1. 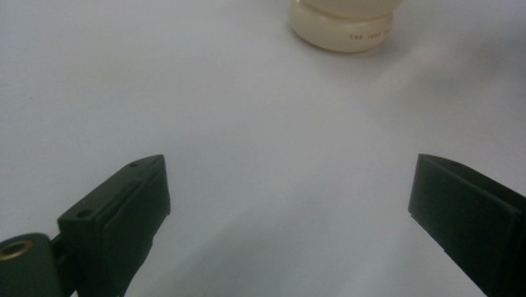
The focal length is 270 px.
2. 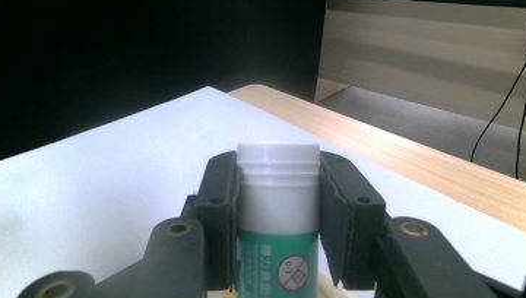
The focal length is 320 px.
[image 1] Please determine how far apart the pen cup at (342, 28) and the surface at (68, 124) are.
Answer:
~222 millimetres
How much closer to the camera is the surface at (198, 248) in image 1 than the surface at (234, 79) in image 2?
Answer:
891 millimetres
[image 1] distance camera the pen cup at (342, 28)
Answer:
~231 millimetres
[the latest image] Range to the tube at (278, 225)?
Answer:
~88 millimetres
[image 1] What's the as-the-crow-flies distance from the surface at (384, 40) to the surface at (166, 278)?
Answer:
~262 millimetres
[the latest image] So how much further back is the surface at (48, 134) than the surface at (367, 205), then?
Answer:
~641 millimetres
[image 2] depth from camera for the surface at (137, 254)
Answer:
~243 millimetres
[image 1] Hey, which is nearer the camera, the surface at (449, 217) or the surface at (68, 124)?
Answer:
the surface at (449, 217)
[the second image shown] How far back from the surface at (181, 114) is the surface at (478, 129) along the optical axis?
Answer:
~845 millimetres
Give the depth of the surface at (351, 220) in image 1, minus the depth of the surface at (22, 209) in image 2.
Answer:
-146 millimetres
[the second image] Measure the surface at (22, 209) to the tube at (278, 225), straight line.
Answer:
~316 millimetres
